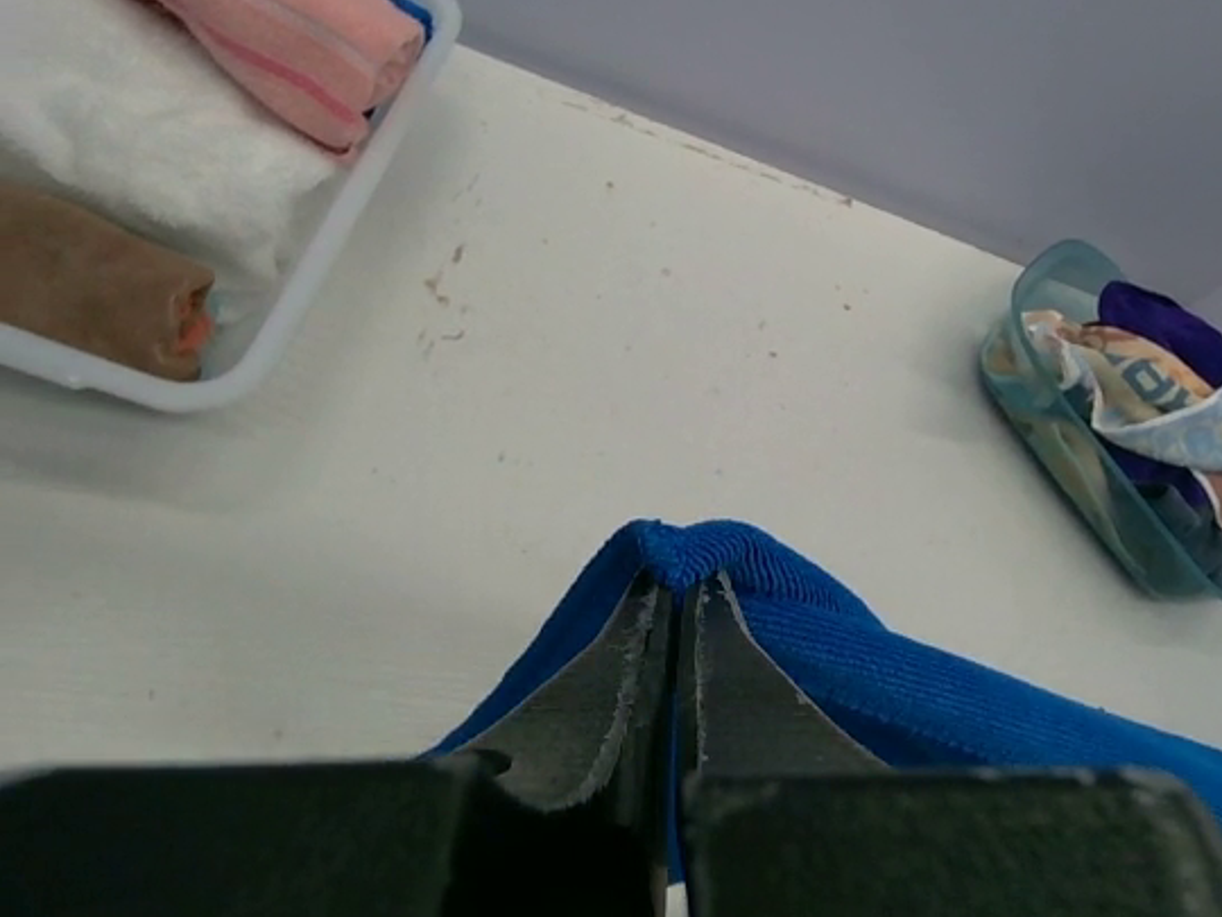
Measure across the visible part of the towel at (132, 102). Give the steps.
Real span ~ 10.5 cm
Edges: (64, 195), (184, 33)
Apparent span = sqrt((184 - 64)**2 + (195 - 33)**2) = 202 px
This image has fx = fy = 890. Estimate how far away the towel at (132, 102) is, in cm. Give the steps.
Depth = focal length * real span / apparent span = 890 * 10.5 / 202 = 46.3 cm
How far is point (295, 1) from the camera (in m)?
0.45
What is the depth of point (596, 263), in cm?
67.1
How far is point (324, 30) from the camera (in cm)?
45.2
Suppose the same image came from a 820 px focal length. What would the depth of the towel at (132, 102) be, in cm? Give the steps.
Depth = focal length * real span / apparent span = 820 * 10.5 / 202 = 42.6 cm
